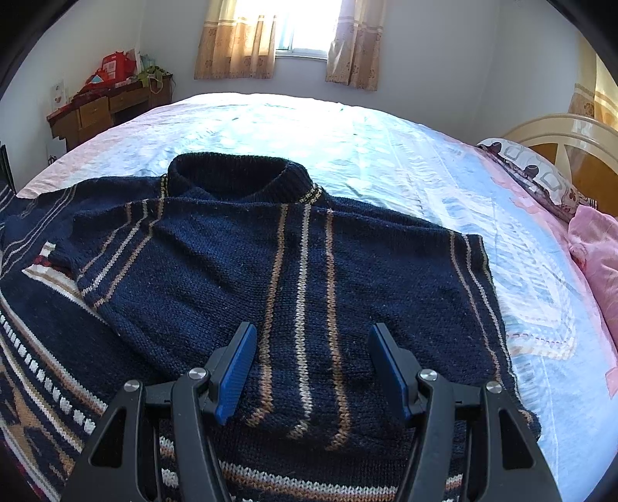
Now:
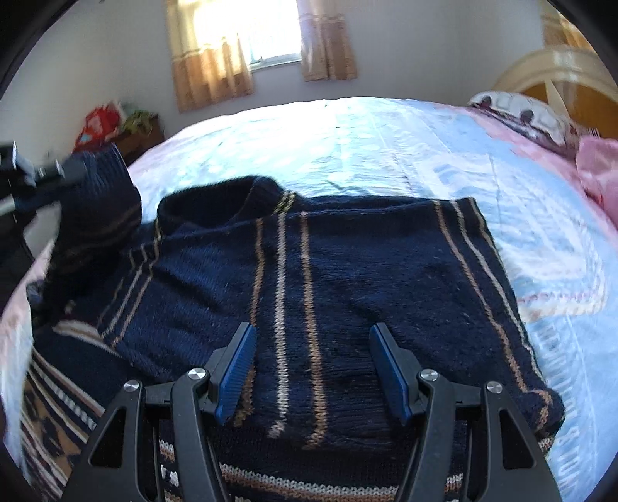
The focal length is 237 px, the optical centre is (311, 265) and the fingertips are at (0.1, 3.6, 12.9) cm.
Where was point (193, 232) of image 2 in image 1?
[206, 199]
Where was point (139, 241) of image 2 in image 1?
[139, 194]
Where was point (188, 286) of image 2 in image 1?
[197, 257]
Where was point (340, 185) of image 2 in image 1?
[358, 192]
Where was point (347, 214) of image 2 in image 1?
[371, 222]
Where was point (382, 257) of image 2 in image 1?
[401, 271]
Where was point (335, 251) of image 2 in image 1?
[357, 255]
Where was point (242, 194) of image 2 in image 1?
[269, 174]
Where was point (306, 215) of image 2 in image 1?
[333, 213]
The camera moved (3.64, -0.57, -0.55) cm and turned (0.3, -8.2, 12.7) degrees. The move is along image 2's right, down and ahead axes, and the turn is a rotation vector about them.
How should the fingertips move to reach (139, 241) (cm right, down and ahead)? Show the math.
Match in image 1: (139, 194)
Lens distortion: significant, but it mostly cancels in the depth
Corrected for the turn = (139, 194) rotated by (-0.3, 8.2, -12.7) degrees = (176, 234)
Parallax in x = 176 - 139 = 37 px
Pixels from centre = 176 - 311 = -135 px
Depth = (focal length × move right - pixels from centre × move ahead) / parallax = (237 × 3.64 - (-135) × (-0.55)) / 37 = (862.68 - 74.25) / 37 = 788.43 / 37 = 21.3 cm
Right of the camera ≈ -19.2 cm
Down from the camera ≈ -2.7 cm
Offset = (right, down, depth) - fingertips = (-19.2, -2.7, 21.3) - (0.1, 3.6, 12.9) = (-19.3, -6.3, 8.4) cm
Between the fingers? no
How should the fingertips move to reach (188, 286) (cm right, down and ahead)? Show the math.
Match in image 1: (197, 257)
Lens distortion: too large to triangulate
Estimated depth ≈ 15.2 cm
Right of the camera ≈ -8.7 cm
Down from the camera ≈ 1.5 cm
Offset = (right, down, depth) - fingertips = (-8.7, 1.5, 15.2) - (0.1, 3.6, 12.9) = (-8.8, -2.1, 2.3) cm
Between the fingers? no
